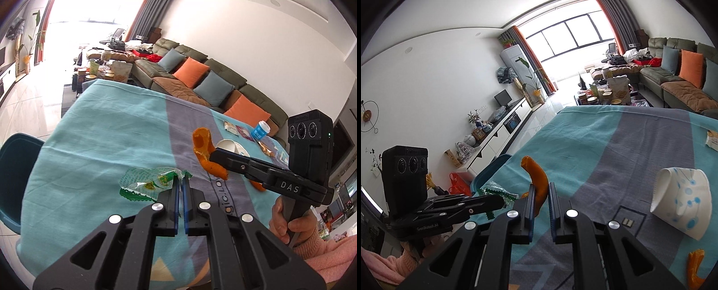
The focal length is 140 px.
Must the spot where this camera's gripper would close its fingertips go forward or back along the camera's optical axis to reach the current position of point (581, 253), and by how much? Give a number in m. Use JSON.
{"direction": "back", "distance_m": 0.079}

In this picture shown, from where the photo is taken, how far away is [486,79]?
232.7 cm

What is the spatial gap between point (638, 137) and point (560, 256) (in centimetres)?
22.4

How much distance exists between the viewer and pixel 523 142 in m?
2.105

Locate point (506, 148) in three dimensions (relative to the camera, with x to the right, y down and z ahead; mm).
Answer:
(-542, -92, 2104)

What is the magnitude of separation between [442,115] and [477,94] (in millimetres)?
824

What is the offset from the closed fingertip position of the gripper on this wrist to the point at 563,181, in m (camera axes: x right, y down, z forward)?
(0.035, 0.006, 0.087)

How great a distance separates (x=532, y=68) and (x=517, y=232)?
3558mm

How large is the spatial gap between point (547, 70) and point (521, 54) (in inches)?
59.75

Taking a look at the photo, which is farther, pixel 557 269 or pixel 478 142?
pixel 478 142

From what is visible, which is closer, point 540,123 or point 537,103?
point 540,123

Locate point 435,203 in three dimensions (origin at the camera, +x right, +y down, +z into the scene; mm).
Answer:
(-150, 70, 143)

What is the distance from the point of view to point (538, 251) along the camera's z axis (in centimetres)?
14.5

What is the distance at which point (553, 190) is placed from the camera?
10.9 centimetres

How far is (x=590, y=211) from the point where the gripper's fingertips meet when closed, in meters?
0.078

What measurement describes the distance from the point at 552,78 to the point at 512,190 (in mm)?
4243

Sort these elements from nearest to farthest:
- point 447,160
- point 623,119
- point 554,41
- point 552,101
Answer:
point 623,119 → point 447,160 → point 552,101 → point 554,41

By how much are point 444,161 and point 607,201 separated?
6.324ft

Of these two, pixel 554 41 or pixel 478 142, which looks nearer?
pixel 478 142

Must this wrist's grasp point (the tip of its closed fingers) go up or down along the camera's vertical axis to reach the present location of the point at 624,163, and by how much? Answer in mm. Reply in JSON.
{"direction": "up", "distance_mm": 23}

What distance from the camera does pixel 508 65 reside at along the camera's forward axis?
9.187 feet

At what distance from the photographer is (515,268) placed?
13.6 cm

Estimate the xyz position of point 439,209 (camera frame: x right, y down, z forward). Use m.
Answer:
(-0.113, 0.061, 0.112)

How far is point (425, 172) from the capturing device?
153 mm

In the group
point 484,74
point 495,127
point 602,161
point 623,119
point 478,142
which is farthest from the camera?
point 484,74

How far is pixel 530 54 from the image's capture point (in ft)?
9.295

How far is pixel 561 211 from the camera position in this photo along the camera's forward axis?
0.084 meters
